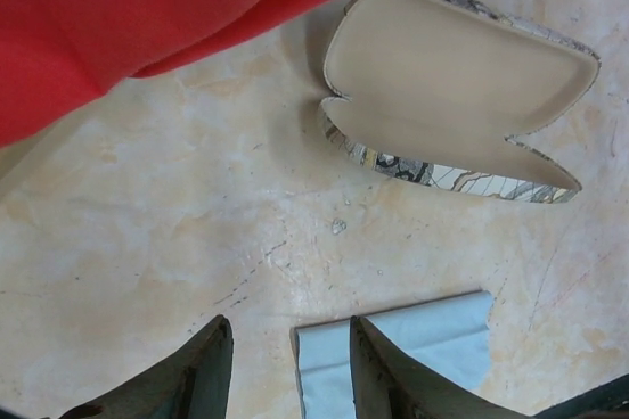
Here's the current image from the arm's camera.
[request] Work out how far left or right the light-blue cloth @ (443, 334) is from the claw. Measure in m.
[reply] right: 0.097 m
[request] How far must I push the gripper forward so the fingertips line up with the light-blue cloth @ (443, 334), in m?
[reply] around 0.070 m
